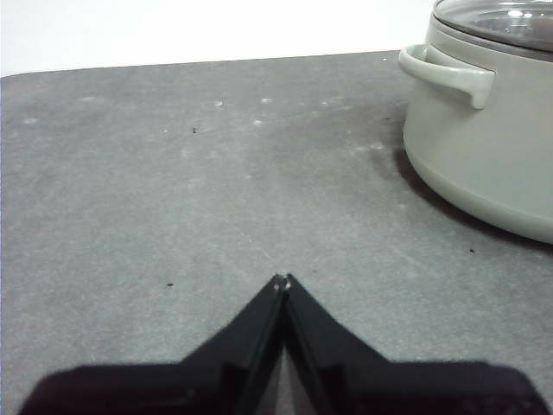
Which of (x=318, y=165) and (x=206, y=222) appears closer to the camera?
(x=206, y=222)

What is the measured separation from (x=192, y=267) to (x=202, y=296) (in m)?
0.029

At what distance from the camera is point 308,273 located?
0.282 m

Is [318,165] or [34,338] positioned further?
[318,165]

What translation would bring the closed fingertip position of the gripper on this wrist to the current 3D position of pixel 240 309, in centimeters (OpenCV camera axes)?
(-2.9, 3.7, 13.4)

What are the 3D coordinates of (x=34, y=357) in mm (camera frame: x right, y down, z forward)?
(-147, 88, 232)

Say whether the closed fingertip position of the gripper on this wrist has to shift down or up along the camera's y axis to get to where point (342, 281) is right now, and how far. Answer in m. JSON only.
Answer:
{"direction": "down", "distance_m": 0.022}

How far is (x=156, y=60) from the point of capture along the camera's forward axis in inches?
27.59

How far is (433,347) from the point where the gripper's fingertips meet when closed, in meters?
0.149

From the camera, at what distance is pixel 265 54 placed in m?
0.722

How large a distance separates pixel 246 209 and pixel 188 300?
10.6 cm

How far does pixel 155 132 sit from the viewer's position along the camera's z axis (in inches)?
18.55

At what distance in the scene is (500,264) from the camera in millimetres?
285

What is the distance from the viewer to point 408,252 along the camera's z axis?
29.7cm

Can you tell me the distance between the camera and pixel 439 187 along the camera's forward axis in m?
0.320

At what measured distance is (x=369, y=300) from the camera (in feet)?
0.858

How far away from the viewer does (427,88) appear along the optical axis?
0.305 m

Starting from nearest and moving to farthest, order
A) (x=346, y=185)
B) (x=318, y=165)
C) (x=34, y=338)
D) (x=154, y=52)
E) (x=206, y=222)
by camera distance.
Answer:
(x=34, y=338), (x=206, y=222), (x=346, y=185), (x=318, y=165), (x=154, y=52)

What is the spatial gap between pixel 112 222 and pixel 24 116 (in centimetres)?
30.3

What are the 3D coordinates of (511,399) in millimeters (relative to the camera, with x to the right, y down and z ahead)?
(30, 25, 51)

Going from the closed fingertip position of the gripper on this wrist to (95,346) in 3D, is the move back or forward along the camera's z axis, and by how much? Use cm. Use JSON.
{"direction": "forward", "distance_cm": 11.4}

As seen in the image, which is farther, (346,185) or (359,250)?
(346,185)

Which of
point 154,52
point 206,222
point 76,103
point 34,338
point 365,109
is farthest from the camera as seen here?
point 154,52

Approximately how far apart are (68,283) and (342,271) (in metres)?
0.194

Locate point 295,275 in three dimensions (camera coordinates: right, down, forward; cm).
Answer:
(0.9, 4.8, 28.0)

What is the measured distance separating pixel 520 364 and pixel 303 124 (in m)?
0.341
